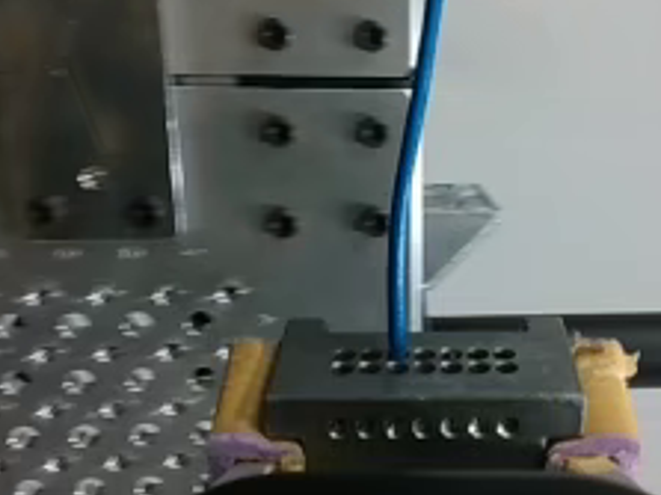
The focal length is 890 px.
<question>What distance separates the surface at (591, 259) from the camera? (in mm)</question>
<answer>It's 335 mm away.</answer>
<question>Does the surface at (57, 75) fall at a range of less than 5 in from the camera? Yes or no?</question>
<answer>No.</answer>
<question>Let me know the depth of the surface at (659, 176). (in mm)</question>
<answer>That's 325 mm.</answer>
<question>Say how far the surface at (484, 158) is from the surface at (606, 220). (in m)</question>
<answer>Around 0.054 m.</answer>
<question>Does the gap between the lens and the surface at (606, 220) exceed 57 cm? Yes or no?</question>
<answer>No.</answer>
